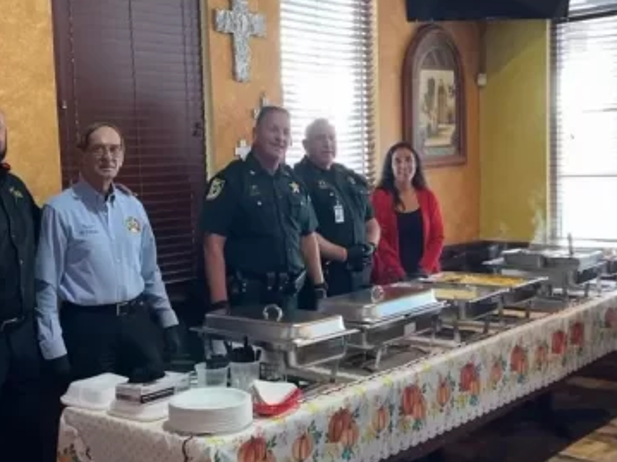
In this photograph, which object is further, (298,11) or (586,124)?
(586,124)

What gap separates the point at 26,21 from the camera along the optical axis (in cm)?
299

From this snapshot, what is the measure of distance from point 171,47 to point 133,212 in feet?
3.11

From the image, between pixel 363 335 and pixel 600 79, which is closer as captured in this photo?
pixel 363 335

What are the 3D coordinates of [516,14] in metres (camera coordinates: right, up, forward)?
(1.18, 1.23, 4.90)

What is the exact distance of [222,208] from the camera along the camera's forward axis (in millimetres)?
3253

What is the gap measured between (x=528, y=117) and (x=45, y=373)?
142 inches

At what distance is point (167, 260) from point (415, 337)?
1.16m

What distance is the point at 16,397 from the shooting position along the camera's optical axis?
2734 mm

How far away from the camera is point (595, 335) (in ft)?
12.5

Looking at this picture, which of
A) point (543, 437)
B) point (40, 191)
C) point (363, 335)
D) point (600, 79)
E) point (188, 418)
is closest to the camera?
point (188, 418)

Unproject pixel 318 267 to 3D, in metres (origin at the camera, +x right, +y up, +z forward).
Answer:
(0.04, -0.15, 3.54)

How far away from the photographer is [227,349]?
2527mm

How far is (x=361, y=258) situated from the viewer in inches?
151

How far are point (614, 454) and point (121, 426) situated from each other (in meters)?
2.54

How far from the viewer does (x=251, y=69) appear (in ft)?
12.7

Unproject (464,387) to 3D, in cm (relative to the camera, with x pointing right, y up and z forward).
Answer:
(53, -53, 291)

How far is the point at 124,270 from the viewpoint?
9.12 ft

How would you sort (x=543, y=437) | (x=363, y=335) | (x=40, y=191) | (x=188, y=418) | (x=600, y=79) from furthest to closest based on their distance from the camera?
(x=600, y=79) → (x=543, y=437) → (x=40, y=191) → (x=363, y=335) → (x=188, y=418)

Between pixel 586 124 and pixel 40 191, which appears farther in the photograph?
pixel 586 124

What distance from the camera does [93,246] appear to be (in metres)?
2.69

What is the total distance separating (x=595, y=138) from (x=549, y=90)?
0.41m

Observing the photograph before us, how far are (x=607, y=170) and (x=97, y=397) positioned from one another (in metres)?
3.82
